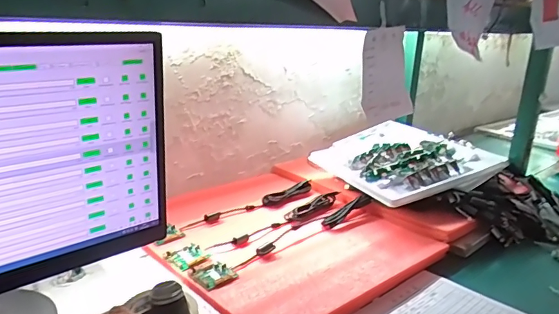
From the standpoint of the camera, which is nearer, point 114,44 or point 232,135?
point 114,44

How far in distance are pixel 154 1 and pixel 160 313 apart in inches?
11.81

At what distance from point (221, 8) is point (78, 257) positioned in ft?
1.293

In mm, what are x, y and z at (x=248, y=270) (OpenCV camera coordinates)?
(-48, 180, 725)

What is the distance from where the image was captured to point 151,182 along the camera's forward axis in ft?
2.165

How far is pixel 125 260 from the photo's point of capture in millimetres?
752

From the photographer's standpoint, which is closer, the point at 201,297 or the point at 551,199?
the point at 201,297

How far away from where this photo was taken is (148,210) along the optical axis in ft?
2.197

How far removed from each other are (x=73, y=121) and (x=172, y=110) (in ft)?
1.242

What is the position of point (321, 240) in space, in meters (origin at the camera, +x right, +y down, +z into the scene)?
(0.075, 0.151, 0.825)

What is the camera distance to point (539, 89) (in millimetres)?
1013

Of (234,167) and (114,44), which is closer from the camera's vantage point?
(114,44)

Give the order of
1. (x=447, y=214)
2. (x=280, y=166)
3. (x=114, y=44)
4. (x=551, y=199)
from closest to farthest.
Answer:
(x=114, y=44), (x=447, y=214), (x=551, y=199), (x=280, y=166)

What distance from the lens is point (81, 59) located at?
0.549 m

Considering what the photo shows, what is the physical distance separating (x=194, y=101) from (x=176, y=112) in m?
0.045

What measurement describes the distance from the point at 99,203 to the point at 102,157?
0.064 metres

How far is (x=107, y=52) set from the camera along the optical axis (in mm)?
567

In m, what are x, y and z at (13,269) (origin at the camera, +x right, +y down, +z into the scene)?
(-0.340, 0.143, 0.585)

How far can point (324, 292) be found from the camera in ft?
2.245

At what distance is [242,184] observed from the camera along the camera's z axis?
1.115 meters

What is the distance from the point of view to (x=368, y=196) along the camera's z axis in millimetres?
923

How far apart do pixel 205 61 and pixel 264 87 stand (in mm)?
170

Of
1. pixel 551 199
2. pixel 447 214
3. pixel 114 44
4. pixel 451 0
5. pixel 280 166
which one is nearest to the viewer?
pixel 114 44
